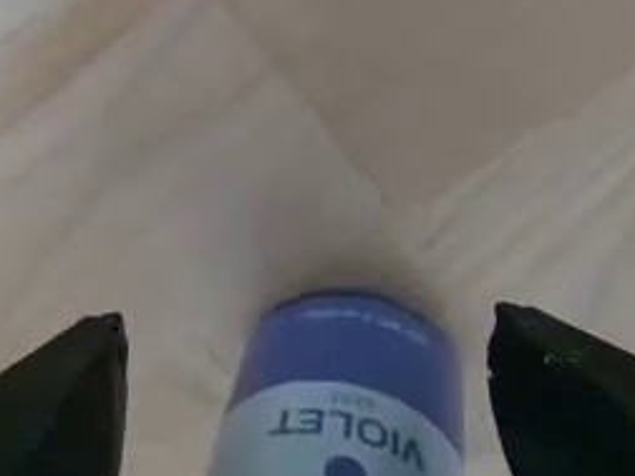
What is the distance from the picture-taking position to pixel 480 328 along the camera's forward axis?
0.14 metres

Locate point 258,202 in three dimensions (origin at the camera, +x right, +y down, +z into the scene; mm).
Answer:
(-10, -6, 127)

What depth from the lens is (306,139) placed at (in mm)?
122

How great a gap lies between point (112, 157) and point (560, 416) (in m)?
0.07

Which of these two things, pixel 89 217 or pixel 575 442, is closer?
pixel 575 442

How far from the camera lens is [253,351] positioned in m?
0.13

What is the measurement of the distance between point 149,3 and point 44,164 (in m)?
0.03

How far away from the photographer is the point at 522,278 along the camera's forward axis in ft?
0.44

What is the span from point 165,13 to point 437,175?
47 millimetres

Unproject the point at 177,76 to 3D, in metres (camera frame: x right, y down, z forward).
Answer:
(-0.021, -0.024, 0.117)

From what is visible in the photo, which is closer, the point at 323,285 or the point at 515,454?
the point at 515,454

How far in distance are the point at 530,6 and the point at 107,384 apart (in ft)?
0.24

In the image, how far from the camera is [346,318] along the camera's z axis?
0.408 feet

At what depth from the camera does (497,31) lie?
0.374 feet

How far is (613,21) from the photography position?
4.47 inches

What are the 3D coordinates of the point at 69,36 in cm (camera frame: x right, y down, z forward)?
(-3.6, -2.9, 11.4)

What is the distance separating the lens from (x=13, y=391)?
0.08 metres

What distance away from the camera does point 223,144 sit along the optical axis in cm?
12.2

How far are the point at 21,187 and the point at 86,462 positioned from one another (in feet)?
0.18

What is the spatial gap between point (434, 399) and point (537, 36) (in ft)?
0.17

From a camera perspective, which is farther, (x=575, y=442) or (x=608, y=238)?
(x=608, y=238)
